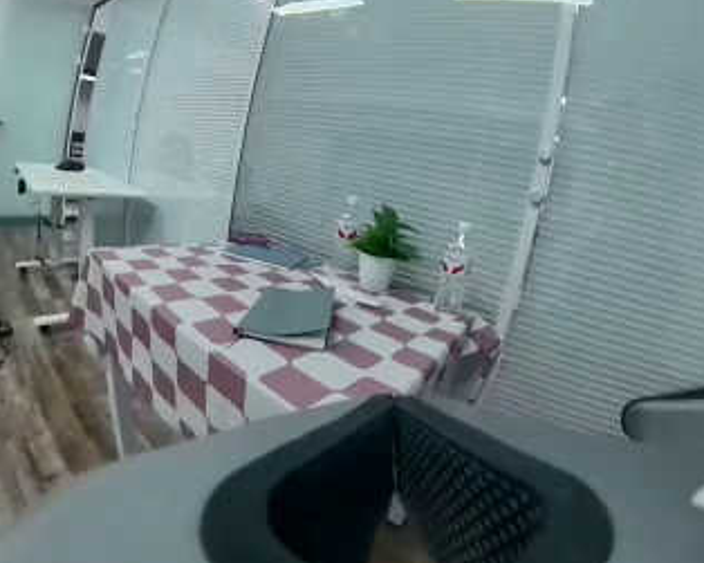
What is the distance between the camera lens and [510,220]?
0.79 meters

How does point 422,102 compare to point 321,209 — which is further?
point 321,209

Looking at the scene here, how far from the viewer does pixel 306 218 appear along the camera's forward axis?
3.754 feet

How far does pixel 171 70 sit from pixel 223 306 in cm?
166.7

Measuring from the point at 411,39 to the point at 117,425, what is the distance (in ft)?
4.80

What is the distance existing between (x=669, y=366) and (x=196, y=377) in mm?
1012

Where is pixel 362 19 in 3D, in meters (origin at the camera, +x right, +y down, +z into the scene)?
(0.014, -0.859, 0.918)

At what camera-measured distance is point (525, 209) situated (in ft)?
2.51

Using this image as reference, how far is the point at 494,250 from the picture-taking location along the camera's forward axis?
82.5 cm

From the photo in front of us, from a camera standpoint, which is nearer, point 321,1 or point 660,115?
point 660,115

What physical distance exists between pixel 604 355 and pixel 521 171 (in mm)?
514

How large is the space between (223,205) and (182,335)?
988mm

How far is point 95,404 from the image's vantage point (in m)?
1.25

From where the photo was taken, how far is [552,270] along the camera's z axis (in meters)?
0.76

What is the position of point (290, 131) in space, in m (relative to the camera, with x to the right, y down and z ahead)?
(-0.230, -0.532, 1.135)

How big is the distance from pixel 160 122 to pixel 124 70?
0.86 m

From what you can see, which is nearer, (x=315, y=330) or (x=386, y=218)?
(x=315, y=330)

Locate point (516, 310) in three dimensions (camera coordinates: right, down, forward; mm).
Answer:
(423, 84, 818)

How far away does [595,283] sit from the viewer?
2.304 ft

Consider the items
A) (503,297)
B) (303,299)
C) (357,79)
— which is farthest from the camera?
(357,79)

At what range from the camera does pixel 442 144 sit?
0.85m

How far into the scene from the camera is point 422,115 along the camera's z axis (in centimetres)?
86.9

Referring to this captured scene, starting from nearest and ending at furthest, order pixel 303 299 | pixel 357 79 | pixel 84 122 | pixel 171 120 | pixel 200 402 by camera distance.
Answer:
pixel 200 402
pixel 303 299
pixel 357 79
pixel 171 120
pixel 84 122
